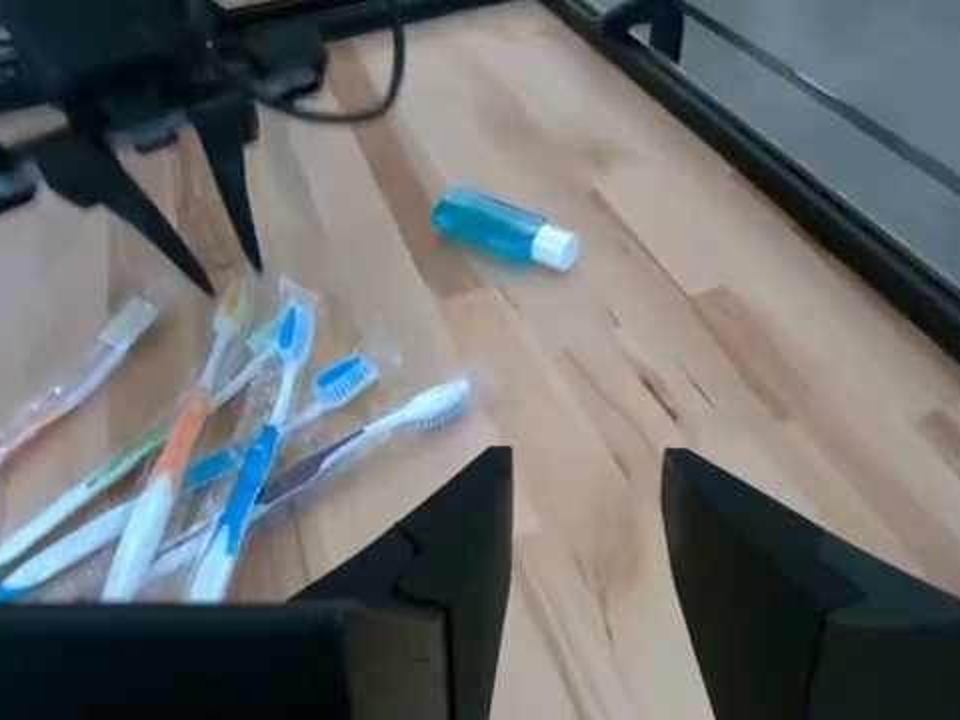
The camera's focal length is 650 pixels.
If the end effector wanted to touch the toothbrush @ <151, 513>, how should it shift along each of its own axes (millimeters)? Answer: Left 168 mm, down 98 mm, forward 135 mm
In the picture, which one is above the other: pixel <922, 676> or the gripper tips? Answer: The gripper tips
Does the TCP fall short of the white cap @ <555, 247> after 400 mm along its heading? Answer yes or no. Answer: No
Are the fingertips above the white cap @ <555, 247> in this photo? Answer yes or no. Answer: No
